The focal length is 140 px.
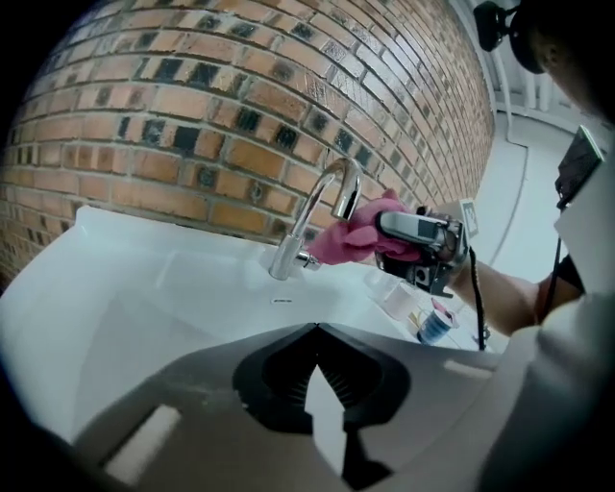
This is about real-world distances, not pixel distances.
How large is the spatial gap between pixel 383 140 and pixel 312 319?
0.476 metres

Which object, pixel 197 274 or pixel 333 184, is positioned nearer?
pixel 197 274

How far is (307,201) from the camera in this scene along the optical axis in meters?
0.252

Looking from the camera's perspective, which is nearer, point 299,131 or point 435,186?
point 299,131

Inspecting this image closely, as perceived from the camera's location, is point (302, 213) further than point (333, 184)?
No

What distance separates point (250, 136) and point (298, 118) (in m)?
0.099

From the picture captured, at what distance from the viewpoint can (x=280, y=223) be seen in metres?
0.330

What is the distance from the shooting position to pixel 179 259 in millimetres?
226

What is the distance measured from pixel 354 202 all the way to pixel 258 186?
213mm

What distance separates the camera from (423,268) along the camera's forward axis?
0.582 feet

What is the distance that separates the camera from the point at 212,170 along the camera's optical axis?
0.722ft

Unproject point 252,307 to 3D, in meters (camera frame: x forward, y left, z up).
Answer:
(0.251, 0.109, -0.109)

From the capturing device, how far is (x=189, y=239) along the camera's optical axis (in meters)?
0.248

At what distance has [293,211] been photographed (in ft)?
1.077

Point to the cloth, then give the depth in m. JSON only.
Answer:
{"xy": [350, 239], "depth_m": 0.164}

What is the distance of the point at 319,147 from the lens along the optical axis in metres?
0.270

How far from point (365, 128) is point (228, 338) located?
517mm

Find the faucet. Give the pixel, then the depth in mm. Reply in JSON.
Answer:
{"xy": [347, 193], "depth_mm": 140}

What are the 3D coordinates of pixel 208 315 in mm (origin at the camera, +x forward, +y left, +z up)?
(201, 172, -112)
